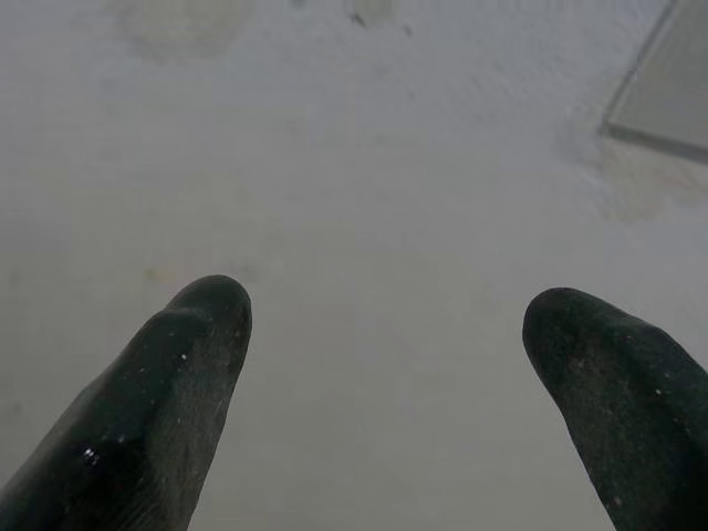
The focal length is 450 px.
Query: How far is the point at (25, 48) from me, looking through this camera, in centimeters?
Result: 25 centimeters
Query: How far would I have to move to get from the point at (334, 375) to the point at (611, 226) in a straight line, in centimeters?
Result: 23 centimeters
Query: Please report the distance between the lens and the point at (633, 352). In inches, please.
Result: 3 inches
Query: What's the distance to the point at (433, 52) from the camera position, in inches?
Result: 9 inches
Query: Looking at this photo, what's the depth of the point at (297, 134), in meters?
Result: 0.27 meters
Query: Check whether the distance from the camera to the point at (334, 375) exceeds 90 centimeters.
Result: nope
